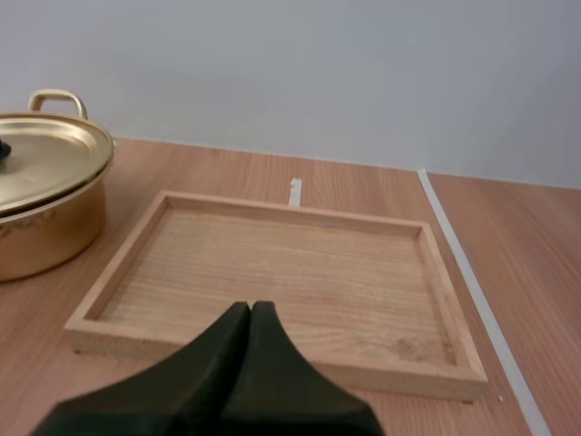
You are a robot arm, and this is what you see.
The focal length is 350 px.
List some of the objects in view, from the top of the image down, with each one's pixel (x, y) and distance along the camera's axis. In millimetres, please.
gold metal pot: [53, 197]; 237 mm
wooden tray: [371, 302]; 271 mm

